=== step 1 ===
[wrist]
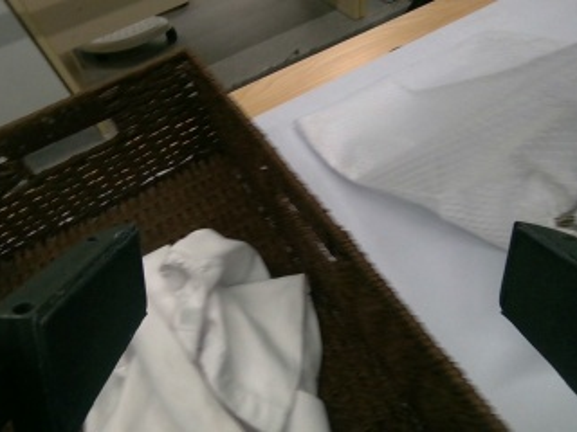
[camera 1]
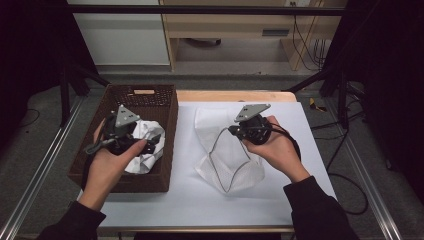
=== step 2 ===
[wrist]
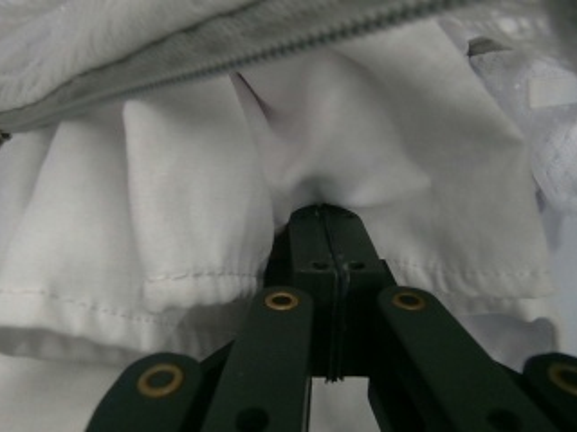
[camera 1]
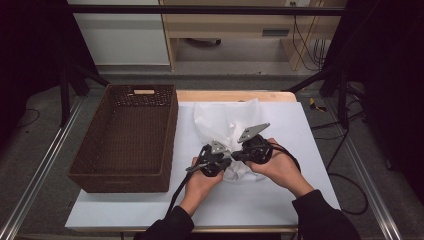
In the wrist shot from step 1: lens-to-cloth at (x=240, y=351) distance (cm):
24.7
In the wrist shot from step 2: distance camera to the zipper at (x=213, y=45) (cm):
6.1
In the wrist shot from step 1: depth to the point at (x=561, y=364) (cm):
7.7
